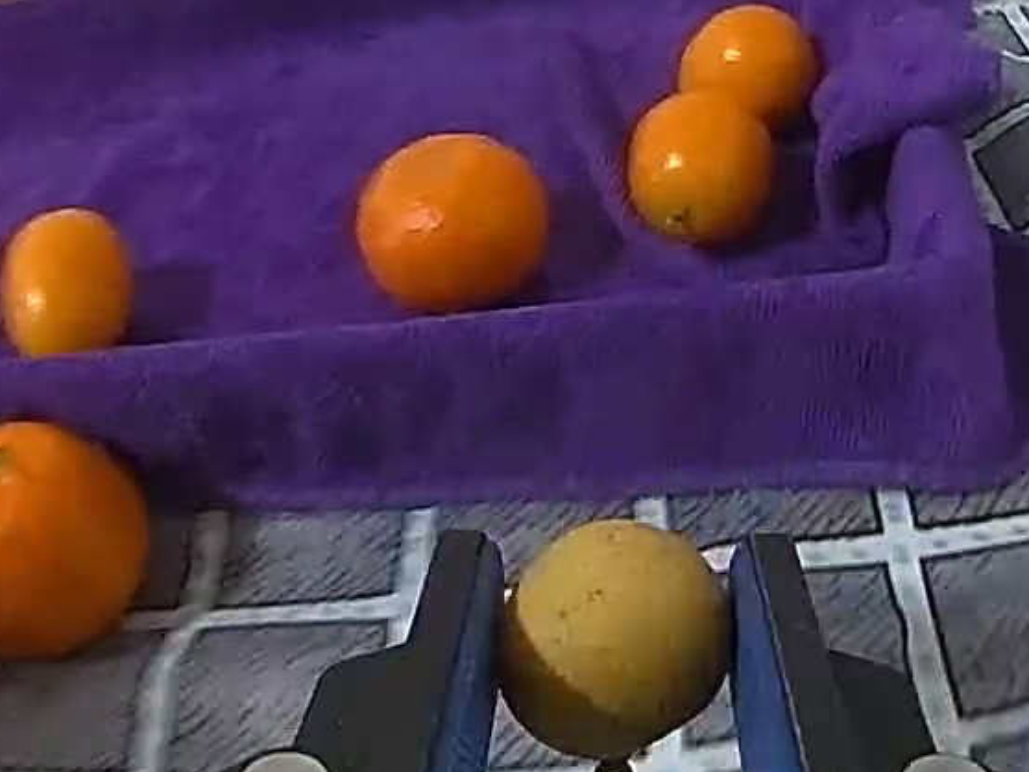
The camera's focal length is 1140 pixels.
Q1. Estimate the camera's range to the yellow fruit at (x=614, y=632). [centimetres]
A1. 10.6 centimetres

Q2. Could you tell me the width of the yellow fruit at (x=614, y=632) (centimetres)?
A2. 2.5 centimetres

